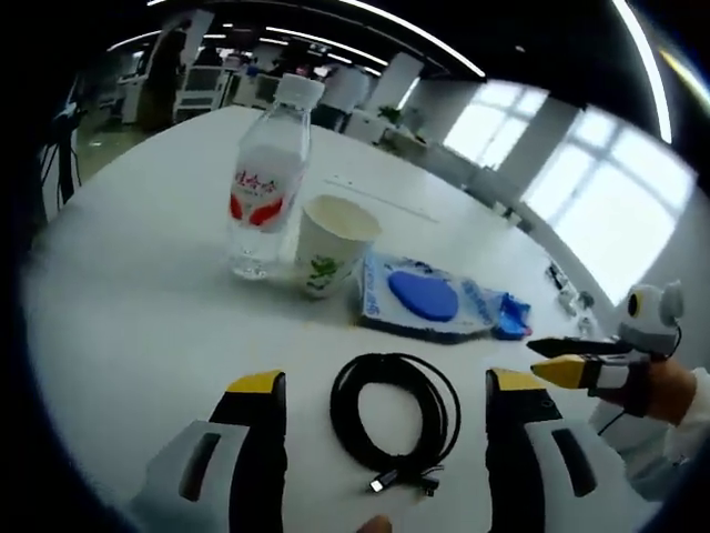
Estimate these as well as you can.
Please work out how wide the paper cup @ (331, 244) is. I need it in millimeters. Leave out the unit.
58

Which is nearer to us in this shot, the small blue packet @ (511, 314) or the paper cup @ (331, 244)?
paper cup

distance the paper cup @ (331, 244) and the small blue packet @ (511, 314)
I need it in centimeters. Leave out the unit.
35.6

